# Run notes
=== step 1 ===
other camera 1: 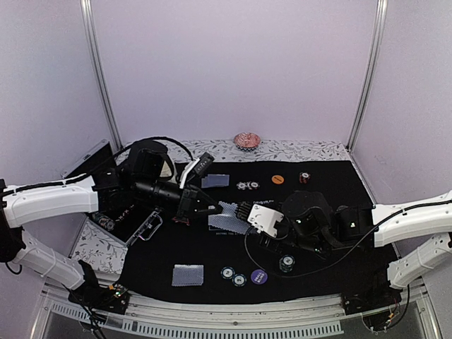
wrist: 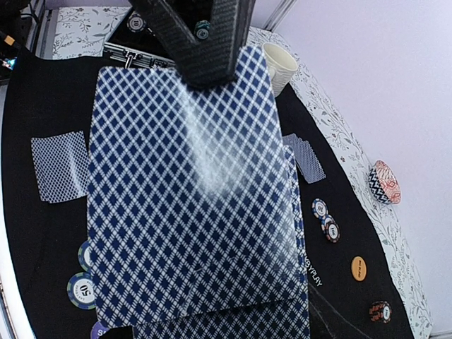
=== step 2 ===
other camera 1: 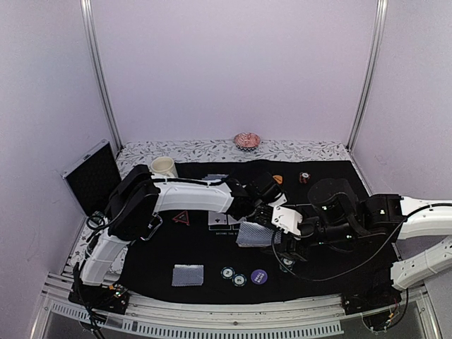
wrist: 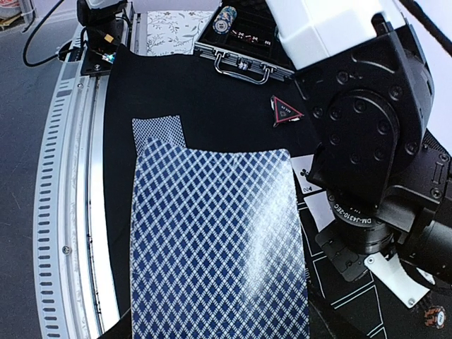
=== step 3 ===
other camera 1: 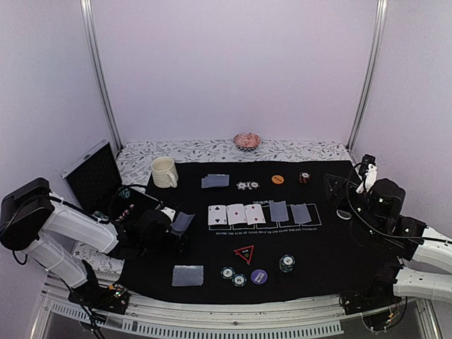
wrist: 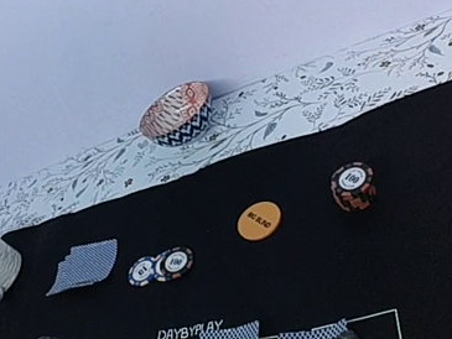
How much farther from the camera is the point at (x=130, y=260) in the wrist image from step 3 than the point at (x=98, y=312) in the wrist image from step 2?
27.7 centimeters

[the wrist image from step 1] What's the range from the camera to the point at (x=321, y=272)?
34.1 centimeters

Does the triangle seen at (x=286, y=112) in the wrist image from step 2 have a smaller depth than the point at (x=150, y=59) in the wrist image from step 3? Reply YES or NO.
YES

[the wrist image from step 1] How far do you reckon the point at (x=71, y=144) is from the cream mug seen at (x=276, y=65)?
37.8 centimeters

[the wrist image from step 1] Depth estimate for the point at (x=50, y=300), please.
17.0 centimeters

